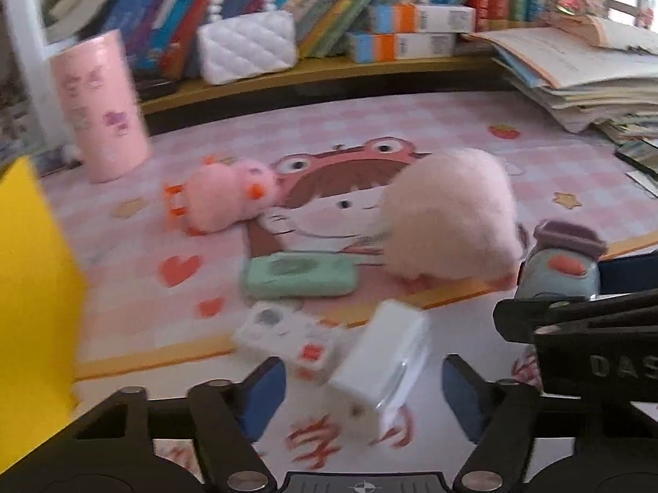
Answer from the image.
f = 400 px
Report the depth value at the white quilted handbag at pixel <244, 46>. Answer in cm. No need to be exact.
Answer:
43 cm
How wide does the hand have to open to take the pink plush at pixel <450, 210> (cm)? No need to be exact.
Answer:
7 cm
I want to know how far the pink cylinder at pixel <98, 99> is from the camera. Answer in cm. No need to be exact.
Answer:
32 cm
i need the depth for the pink plush at pixel <450, 210>
Answer in cm. No need to be exact.
Answer:
20 cm
